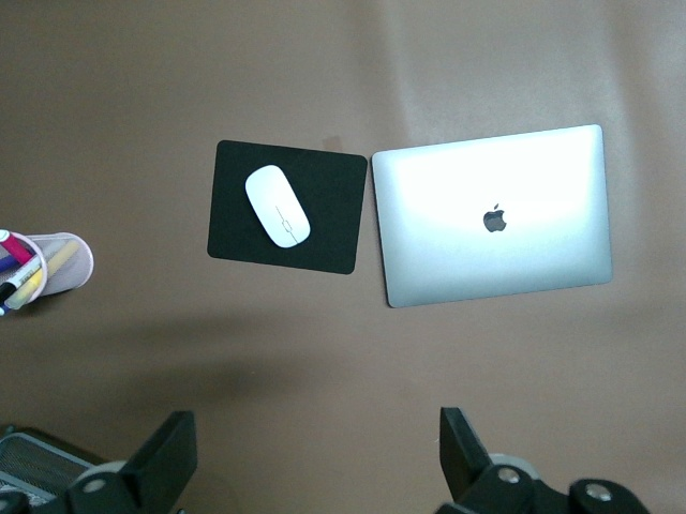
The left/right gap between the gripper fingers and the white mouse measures 8.7 cm to the left.
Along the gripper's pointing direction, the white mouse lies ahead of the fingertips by 39.1 cm.
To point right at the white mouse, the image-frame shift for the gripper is up.
